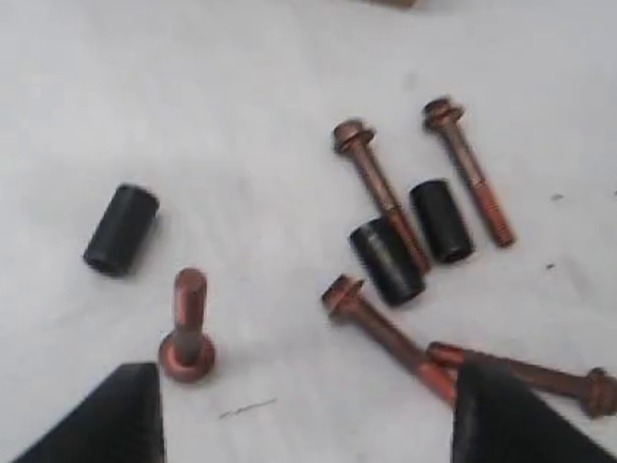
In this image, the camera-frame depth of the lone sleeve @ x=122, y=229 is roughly 27 cm.
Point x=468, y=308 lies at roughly 30 cm from the camera.
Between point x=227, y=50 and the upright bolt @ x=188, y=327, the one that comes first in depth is the upright bolt @ x=188, y=327.
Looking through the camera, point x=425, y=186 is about 31 cm away.
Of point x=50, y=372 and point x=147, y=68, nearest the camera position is point x=50, y=372.
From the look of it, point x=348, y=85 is 34 cm from the camera.
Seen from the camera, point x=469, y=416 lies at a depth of 10 cm.
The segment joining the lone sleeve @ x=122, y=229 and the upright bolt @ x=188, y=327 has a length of 6 cm.
